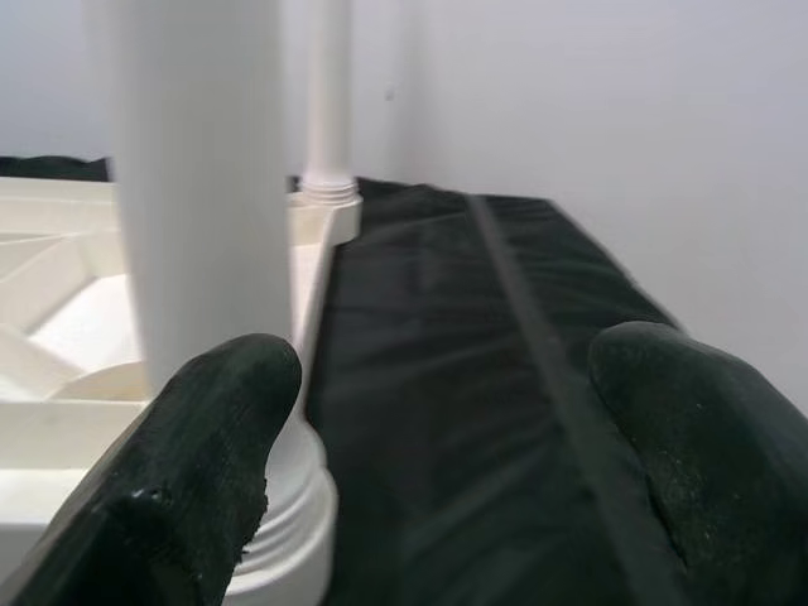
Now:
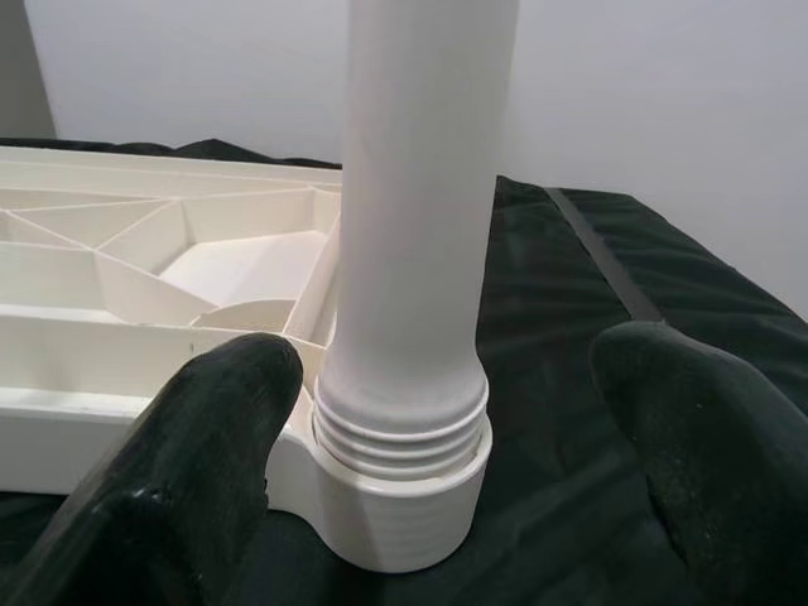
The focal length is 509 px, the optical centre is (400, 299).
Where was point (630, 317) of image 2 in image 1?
[523, 338]
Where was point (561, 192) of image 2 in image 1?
[483, 199]
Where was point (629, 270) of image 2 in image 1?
[532, 286]
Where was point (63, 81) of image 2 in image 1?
out of view
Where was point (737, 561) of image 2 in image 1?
on the gripper
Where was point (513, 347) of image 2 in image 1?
[405, 378]
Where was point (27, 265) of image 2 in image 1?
out of view
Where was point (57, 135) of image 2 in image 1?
out of view
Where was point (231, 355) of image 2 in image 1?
on the gripper
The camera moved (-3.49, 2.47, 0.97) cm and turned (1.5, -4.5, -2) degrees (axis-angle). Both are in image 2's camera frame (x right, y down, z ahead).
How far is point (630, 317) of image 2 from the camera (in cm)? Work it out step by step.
Same point in image 1: (523, 338)
Lens distortion: small
Without the rotation = (523, 338) rotated by (-1.5, 4.5, 2) degrees = (565, 358)
Disparity in x = 565 − 630 = -65 px
Pixels from centre = 565 − 400 = 165 px
Depth = (focal length × move right − pixels from centre × move ahead) ÷ disparity = (509 × (-3.49) − 165 × 0.97) ÷ (-65) = (-1776.41 − 160.05) ÷ (-65) = -1936.46 ÷ (-65) = 29.8 cm
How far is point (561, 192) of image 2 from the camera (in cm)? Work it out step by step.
Same point in image 1: (483, 199)
Lens distortion: small
Without the rotation = (483, 199) rotated by (-1.5, 4.5, 2) degrees = (527, 215)
Disparity in x = 527 − 561 = -34 px
Pixels from centre = 527 − 400 = 127 px
Depth = (focal length × move right − pixels from centre × move ahead) ÷ disparity = (509 × (-3.49) − 127 × 0.97) ÷ (-34) = (-1776.41 − 123.19) ÷ (-34) = -1899.6 ÷ (-34) = 55.9 cm
